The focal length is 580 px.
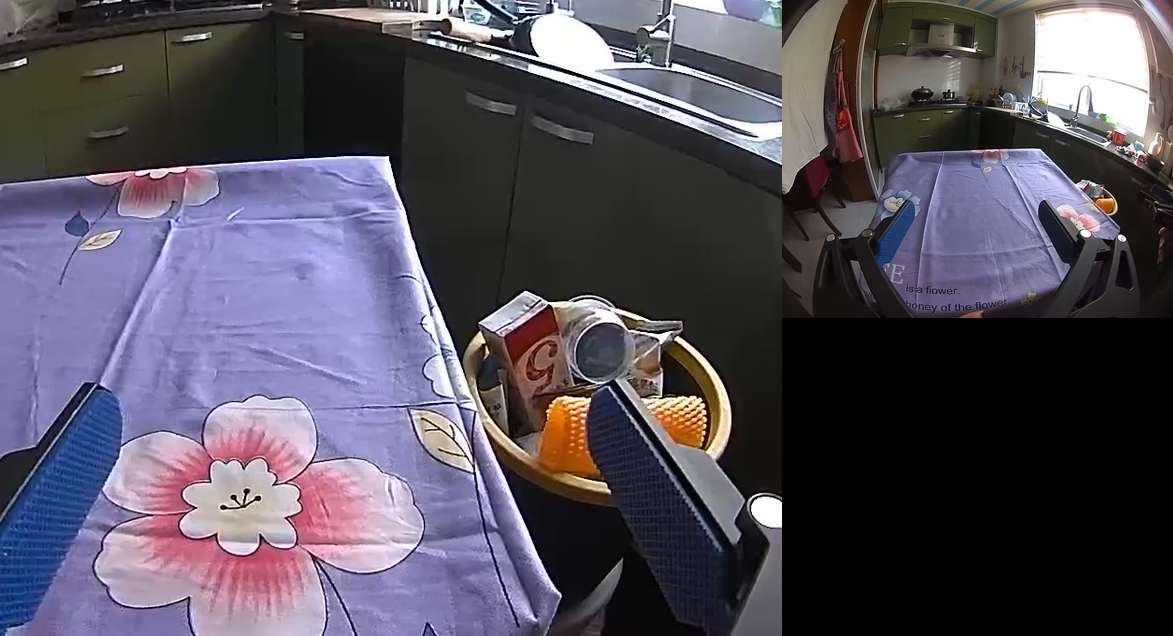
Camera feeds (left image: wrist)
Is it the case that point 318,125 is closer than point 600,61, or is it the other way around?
point 600,61

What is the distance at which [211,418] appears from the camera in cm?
33.5

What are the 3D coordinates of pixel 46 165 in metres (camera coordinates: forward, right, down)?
(1.680, -1.180, -0.495)

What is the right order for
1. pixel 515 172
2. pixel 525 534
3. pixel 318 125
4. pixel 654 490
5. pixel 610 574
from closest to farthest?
pixel 654 490, pixel 525 534, pixel 610 574, pixel 515 172, pixel 318 125

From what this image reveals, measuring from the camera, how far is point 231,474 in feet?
0.991

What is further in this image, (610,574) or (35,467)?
(610,574)

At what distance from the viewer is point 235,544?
0.871 feet

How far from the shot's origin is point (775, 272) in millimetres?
603

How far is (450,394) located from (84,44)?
182.2 cm

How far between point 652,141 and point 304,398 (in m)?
0.620

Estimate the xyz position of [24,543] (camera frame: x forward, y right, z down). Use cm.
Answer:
(7.2, -5.6, 3.8)

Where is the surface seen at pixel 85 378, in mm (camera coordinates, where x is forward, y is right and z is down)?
(351, -204, 47)

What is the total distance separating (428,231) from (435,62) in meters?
0.389

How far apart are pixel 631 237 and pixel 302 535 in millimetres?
695

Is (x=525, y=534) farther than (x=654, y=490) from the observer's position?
Yes

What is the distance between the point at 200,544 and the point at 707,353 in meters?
0.712

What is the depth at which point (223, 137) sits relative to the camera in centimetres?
194.4

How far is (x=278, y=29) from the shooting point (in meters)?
1.784

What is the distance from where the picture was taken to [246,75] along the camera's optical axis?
186.1 centimetres

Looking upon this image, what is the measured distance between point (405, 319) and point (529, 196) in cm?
63.7

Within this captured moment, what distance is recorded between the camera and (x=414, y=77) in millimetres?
1174

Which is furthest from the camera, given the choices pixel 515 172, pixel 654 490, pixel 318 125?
pixel 318 125

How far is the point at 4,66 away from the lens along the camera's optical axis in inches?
56.33
